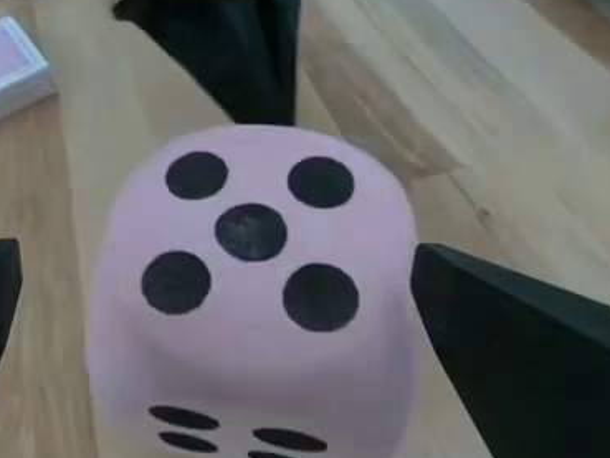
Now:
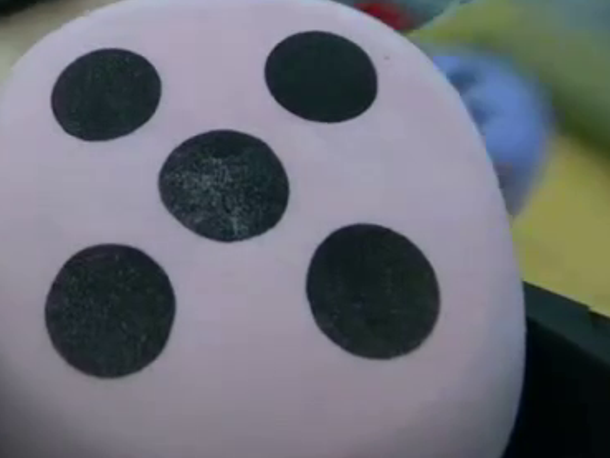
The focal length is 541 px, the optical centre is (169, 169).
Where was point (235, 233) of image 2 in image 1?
moved
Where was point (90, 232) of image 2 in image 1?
moved
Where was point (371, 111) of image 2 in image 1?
moved
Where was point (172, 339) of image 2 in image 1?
moved
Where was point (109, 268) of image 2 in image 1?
moved
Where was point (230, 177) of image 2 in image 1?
moved
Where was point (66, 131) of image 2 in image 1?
moved
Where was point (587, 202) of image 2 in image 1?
out of view
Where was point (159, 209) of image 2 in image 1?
moved
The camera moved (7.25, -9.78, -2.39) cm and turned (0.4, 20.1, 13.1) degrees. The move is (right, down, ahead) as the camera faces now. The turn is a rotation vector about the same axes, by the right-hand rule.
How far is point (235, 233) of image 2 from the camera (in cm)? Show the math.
Match in image 1: it moved, so can't triangulate
Estimated depth ≈ 6.7 cm
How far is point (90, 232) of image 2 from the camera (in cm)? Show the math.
Match in image 1: it moved, so can't triangulate
Estimated depth ≈ 6.8 cm
